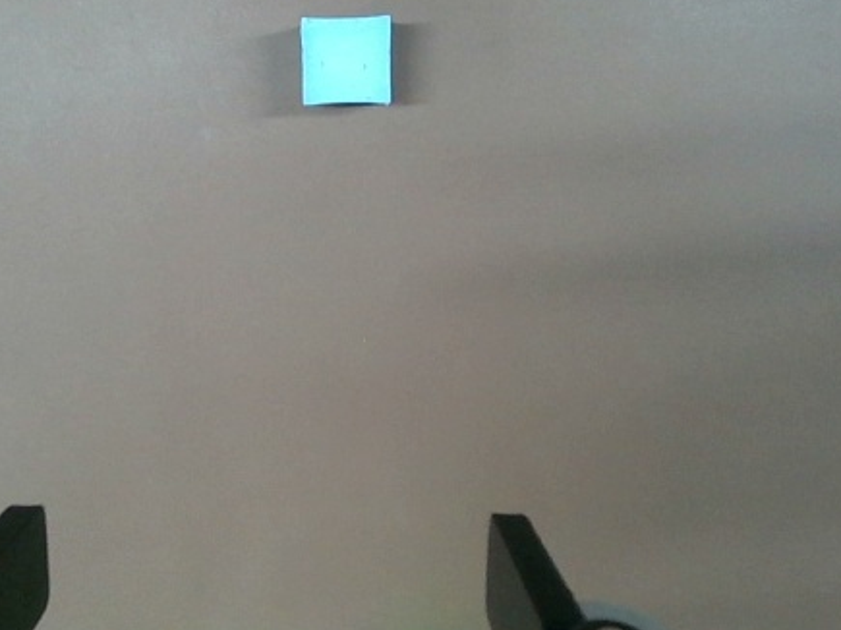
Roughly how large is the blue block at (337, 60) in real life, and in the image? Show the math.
Real span: about 6.0 cm
Endpoints: (303, 62), (390, 59)
Apparent span = sqrt((390 - 303)^2 + (62 - 59)^2) = 87 px
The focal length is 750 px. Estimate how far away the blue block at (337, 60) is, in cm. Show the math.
Distance from the camera = focal length * real span / apparent span = 750 * 6.0 / 87 = 51.7 cm
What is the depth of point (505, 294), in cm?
59.7
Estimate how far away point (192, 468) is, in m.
0.650
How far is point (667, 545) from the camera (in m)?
0.636
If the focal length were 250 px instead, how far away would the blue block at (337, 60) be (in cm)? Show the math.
Distance from the camera = focal length * real span / apparent span = 250 * 6.0 / 87 = 17.2 cm
